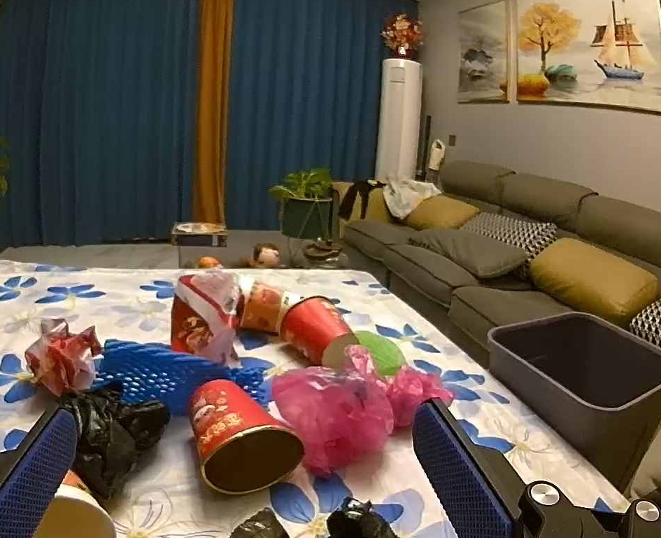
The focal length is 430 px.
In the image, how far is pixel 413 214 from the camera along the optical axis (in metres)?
2.841

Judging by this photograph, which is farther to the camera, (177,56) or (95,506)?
(177,56)

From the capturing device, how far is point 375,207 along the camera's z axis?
3.068 meters

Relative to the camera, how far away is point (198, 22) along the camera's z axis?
295.2 centimetres

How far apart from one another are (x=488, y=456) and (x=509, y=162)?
10.091 ft

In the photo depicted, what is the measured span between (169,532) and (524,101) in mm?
3054

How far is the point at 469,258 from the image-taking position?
2049 mm

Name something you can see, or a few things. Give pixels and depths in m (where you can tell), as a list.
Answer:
- red paper cup (240, 440): 0.306 m
- white-rimmed cup (68, 535): 0.169 m
- blue mesh sheet (166, 374)
- pink plastic bag (334, 412): 0.322 m

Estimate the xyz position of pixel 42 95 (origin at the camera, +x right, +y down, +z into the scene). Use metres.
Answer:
(-2.214, -1.448, 2.631)

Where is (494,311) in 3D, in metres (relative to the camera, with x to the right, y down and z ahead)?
(0.662, 0.158, 1.609)

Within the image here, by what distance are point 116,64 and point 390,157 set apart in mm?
2398

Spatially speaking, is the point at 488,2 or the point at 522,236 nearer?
the point at 522,236

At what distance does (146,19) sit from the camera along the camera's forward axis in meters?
2.788

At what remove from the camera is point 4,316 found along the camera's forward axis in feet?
1.556

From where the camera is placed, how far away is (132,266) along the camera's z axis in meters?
2.723

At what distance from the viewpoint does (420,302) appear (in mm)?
2084

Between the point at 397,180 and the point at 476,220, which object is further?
the point at 397,180

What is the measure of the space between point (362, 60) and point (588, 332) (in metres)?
3.541
